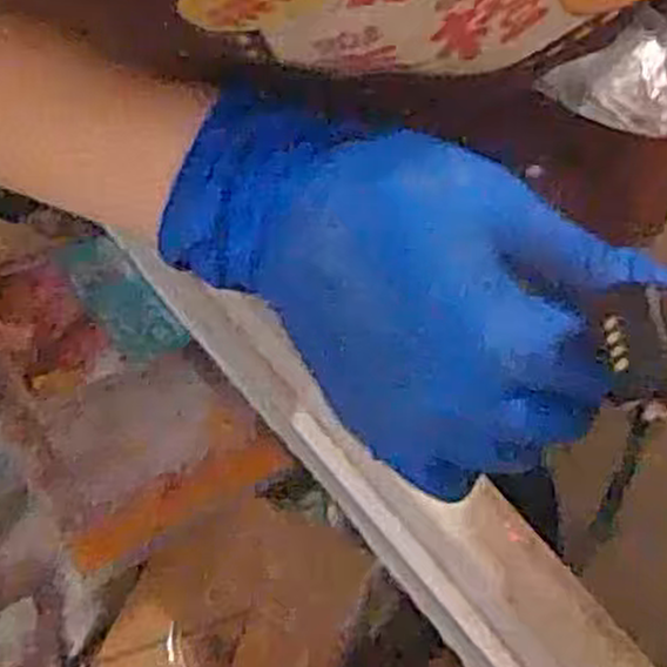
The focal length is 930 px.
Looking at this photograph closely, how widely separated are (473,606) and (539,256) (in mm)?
289

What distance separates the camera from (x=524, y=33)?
0.900 feet

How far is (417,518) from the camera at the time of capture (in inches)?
19.96

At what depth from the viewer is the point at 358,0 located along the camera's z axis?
0.230 metres

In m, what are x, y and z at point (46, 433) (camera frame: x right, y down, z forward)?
(-0.221, 0.077, 0.728)

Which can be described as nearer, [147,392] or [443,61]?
[443,61]

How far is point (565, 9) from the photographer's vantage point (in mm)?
274

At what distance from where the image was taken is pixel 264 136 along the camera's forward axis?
266 millimetres

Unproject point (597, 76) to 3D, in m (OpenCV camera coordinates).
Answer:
(0.101, -0.098, 0.351)

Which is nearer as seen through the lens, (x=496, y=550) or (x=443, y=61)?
(x=443, y=61)

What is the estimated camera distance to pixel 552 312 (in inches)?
10.06

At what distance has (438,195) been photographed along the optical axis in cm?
26.3

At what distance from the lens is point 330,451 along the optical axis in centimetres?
52.5

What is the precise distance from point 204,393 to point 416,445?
535 millimetres

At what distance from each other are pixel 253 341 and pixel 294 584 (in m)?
0.321

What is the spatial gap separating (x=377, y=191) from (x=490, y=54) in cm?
5.8

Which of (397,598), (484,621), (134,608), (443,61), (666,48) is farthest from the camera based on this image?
(397,598)

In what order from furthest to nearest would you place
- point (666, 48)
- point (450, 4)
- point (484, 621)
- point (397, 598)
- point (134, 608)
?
point (397, 598), point (134, 608), point (484, 621), point (666, 48), point (450, 4)

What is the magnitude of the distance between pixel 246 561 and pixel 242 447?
0.093 m

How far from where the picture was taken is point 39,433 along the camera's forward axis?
727mm

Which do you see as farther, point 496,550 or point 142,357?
point 142,357

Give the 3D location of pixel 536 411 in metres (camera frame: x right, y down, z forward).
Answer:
(0.057, 0.022, 0.266)

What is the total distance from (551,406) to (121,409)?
56.0 centimetres
